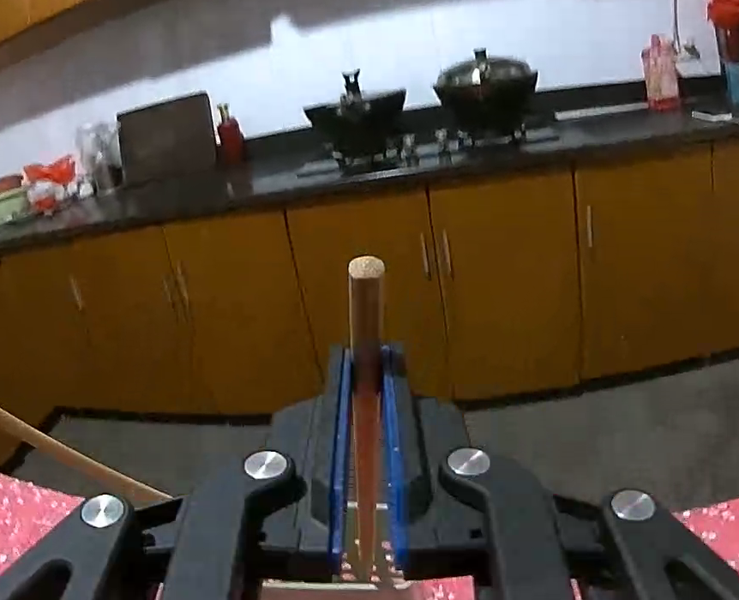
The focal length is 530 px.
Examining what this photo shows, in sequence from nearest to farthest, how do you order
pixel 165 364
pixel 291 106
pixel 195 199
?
pixel 195 199
pixel 165 364
pixel 291 106

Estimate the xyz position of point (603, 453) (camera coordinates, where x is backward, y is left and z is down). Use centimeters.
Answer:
(-127.6, -61.7, 42.6)

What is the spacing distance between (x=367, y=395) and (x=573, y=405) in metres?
1.536

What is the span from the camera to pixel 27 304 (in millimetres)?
1633

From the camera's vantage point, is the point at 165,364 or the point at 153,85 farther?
the point at 153,85

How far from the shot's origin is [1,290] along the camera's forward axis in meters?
1.595

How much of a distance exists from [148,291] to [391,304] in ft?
2.422

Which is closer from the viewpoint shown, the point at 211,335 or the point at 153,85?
the point at 211,335

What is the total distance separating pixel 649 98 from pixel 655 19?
1.012 ft

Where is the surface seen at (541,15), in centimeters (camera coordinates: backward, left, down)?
(-155.7, -59.9, -96.0)

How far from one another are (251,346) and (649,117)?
1.402 m

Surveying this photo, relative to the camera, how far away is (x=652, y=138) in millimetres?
1171

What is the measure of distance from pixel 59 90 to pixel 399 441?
2.417 m

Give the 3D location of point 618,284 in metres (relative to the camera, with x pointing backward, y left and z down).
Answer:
(-1.346, -0.684, -0.028)

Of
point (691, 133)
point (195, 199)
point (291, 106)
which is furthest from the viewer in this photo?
point (291, 106)

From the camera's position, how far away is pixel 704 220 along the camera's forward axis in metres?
1.234

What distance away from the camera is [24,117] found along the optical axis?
1.950 meters

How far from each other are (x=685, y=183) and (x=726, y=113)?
13.40 inches

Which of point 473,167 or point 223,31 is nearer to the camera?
point 473,167

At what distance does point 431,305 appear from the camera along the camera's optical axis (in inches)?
56.53

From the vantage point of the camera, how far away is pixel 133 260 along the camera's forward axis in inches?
58.69

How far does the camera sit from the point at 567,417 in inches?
57.19

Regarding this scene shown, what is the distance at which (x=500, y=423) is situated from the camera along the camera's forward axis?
1504 mm
